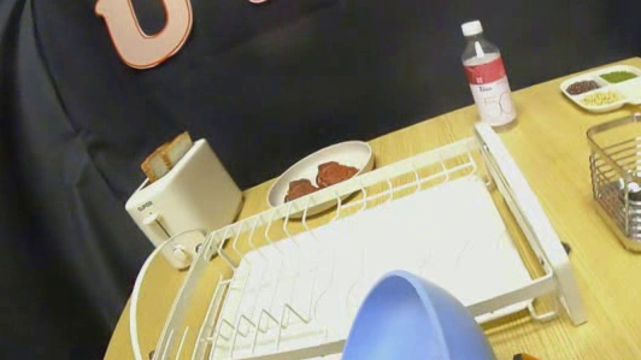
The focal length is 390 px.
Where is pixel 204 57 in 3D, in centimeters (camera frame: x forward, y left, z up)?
(80.1, 27.6, 29.3)

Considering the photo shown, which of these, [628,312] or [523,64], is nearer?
[628,312]

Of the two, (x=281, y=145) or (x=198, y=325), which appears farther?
(x=281, y=145)

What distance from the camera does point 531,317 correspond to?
0.245 metres

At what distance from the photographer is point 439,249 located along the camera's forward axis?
14.70 inches

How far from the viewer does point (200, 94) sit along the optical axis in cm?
84.7

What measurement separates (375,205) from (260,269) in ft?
0.588

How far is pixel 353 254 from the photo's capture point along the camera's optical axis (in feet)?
1.433

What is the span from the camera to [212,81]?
827 millimetres

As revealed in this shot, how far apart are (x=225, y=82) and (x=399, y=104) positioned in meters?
0.379

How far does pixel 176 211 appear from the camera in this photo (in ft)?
1.888

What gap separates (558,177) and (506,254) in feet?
0.484

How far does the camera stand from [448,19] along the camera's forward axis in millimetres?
666

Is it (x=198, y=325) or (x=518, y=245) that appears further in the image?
(x=198, y=325)

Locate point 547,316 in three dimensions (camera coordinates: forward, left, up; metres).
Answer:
(0.234, -0.156, -0.116)

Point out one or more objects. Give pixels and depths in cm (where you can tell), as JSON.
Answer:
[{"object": "light blue plate", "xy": [409, 337]}, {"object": "white dish rack", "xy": [352, 261], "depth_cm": 42.7}, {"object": "divided snack dish", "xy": [612, 88], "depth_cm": 48.2}, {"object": "plastic bottle", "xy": [487, 74], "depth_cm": 48.3}, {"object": "white toaster", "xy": [186, 192], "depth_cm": 58.9}]

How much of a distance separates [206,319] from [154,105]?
25.55 inches

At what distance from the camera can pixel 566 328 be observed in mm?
220
